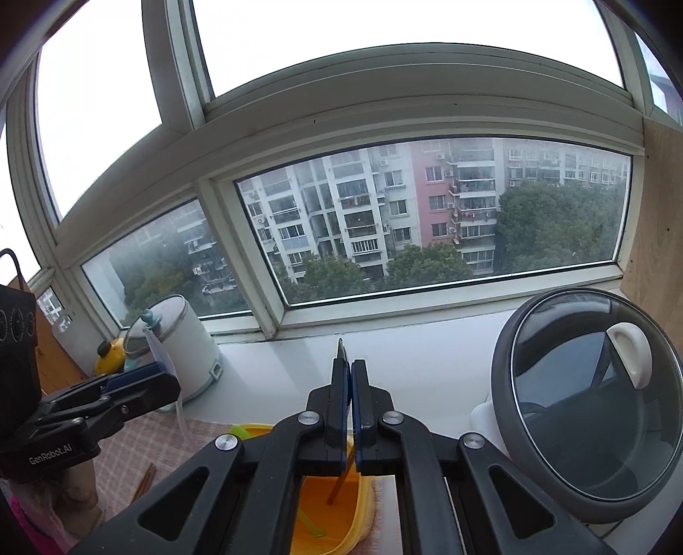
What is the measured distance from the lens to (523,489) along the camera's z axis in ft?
0.138

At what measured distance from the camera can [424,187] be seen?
384 mm

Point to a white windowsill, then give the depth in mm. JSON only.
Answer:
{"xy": [427, 363], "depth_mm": 394}

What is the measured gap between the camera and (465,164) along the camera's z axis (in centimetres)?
34.9

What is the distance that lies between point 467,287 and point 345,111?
0.382 meters

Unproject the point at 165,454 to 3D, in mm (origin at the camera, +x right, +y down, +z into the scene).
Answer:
(-318, 281, 325)

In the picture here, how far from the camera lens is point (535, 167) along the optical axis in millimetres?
325

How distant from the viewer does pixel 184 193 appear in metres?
0.364

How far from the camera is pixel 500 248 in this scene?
1.418 feet

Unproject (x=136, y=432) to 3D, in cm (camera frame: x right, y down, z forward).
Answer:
(-43.3, 28.4, 36.7)

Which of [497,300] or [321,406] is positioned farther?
[497,300]

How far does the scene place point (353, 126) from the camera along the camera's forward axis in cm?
27.8

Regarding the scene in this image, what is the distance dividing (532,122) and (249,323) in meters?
0.648

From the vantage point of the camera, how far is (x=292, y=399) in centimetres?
39.6

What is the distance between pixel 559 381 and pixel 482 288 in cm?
31.5

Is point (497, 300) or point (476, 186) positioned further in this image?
point (497, 300)

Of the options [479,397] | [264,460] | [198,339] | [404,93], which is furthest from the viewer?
[198,339]

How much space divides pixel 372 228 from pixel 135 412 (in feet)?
1.361
